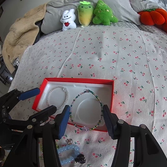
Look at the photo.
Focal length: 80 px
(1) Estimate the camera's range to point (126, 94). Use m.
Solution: 0.169 m
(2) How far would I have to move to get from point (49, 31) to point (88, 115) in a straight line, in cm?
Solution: 86.9 cm
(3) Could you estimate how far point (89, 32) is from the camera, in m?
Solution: 0.317 m
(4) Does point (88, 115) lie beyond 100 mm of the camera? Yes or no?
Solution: yes
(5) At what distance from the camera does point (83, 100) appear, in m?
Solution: 0.162 m
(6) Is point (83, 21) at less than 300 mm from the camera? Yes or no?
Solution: no
